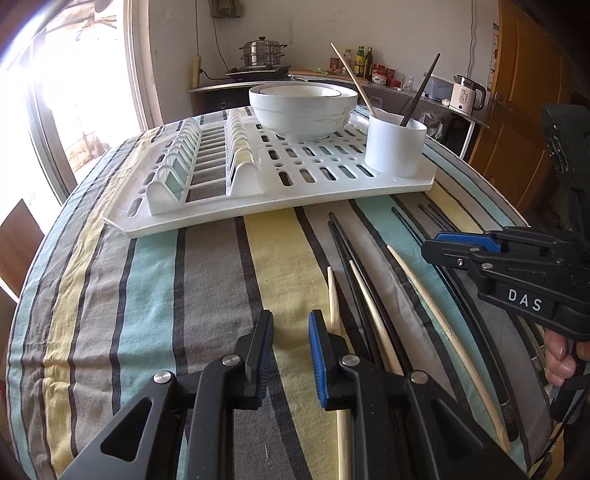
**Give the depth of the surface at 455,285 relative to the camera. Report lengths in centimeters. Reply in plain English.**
Roughly 14.6 cm from the viewpoint.

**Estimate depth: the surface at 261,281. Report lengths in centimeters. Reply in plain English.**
Depth: 14.8 cm.

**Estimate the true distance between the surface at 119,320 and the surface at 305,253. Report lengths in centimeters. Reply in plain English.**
They're about 14.7 cm apart.

